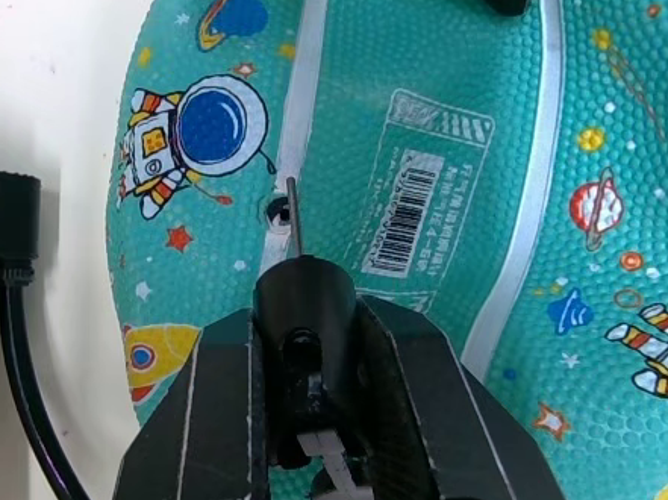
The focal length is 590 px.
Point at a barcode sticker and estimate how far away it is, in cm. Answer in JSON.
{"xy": [393, 247], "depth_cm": 12.0}
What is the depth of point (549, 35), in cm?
12.0
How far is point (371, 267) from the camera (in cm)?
11.9
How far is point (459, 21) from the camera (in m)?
0.121
